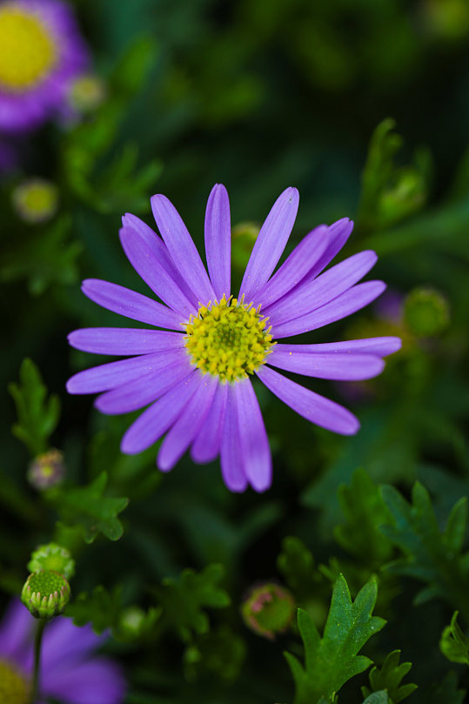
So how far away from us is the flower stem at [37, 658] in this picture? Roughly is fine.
0.10 metres or so.
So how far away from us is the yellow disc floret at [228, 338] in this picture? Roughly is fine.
0.11 metres or so.
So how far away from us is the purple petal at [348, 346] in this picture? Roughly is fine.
0.10 metres or so.
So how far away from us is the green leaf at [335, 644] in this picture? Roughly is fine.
0.10 metres or so.
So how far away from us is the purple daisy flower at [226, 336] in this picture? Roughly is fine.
0.11 metres or so.
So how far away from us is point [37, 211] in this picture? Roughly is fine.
0.14 metres or so.
